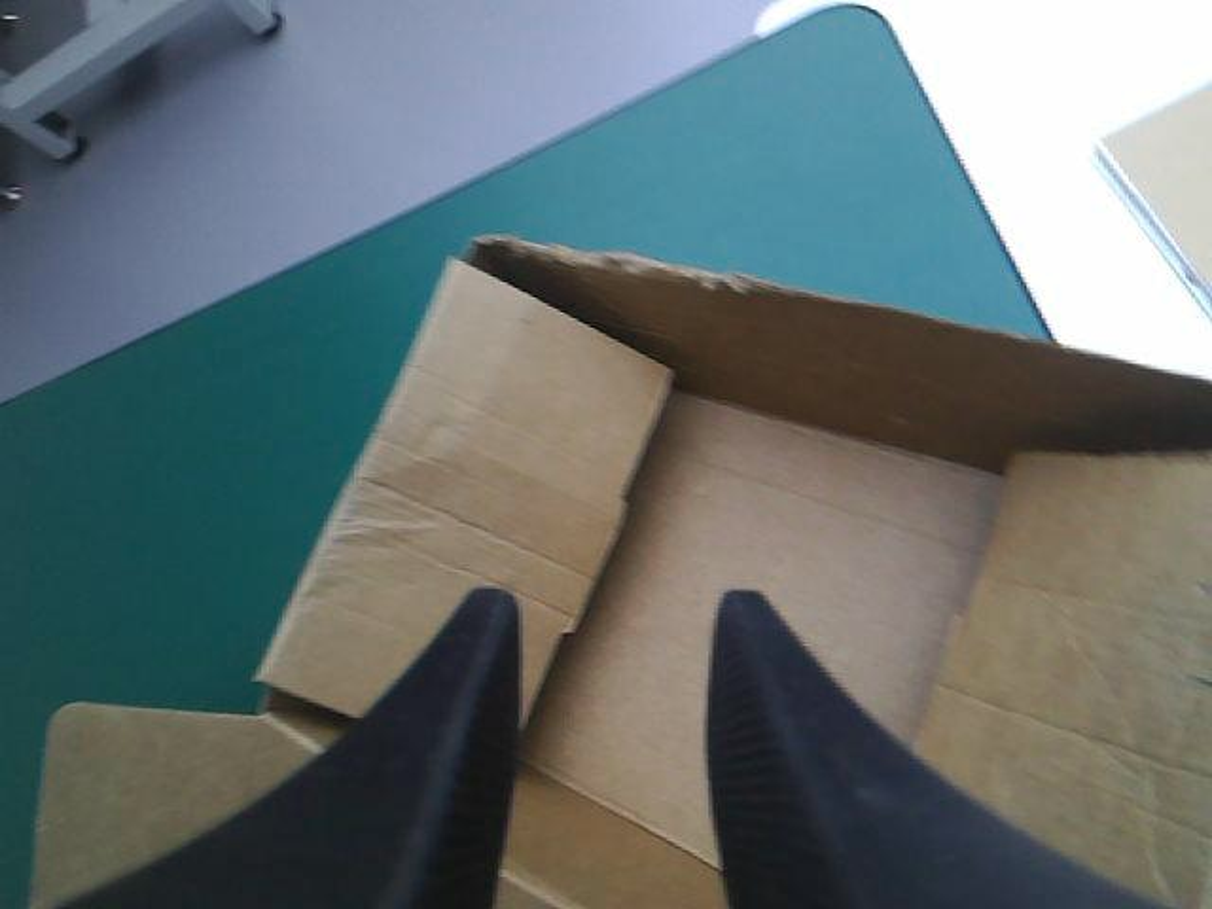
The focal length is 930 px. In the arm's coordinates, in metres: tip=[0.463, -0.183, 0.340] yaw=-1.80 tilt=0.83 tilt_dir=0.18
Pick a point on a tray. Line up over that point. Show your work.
Tray: at (796, 529)
Going straight down, the gripper lands at: (888, 750)
Offset right in the image ≈ -0.028 m
Offset up in the image ≈ 0.086 m
Image right, in the arm's axes = (cos(yaw), sin(yaw)) = (cos(-1.80), sin(-1.80)) = (-0.227, -0.974)
Image up, in the arm's axes = (-sin(yaw), cos(yaw)) = (0.974, -0.227)
Move = offset right · image right + offset up · image up = -0.028 · (-0.227, -0.974) + 0.086 · (0.974, -0.227) = (0.090, 0.008) m
Target = tip + move = (0.463, -0.183) + (0.090, 0.008) = (0.553, -0.175) m
Length of the move = √(0.090² + 0.008²) = 0.090 m
Lined up before the move (within 0.02 m)? 0.090 ≥ 0.02, so no
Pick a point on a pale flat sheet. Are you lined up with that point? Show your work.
Pale flat sheet: at (1165, 180)
Going straight down, the gripper lands at: (888, 750)
Offset right in the image ≈ 0.128 m
Offset up in the image ≈ 0.216 m
Image right, in the arm's axes = (cos(yaw), sin(yaw)) = (cos(-1.80), sin(-1.80)) = (-0.227, -0.974)
Image up, in the arm's axes = (-sin(yaw), cos(yaw)) = (0.974, -0.227)
Move = offset right · image right + offset up · image up = 0.128 · (-0.227, -0.974) + 0.216 · (0.974, -0.227) = (0.181, -0.174) m
Target = tip + move = (0.463, -0.183) + (0.181, -0.174) = (0.644, -0.357) m
Length of the move = √(0.181² + (-0.174)²) = 0.251 m
Lined up (within 0.02 m)? 0.251 ≥ 0.02, so no
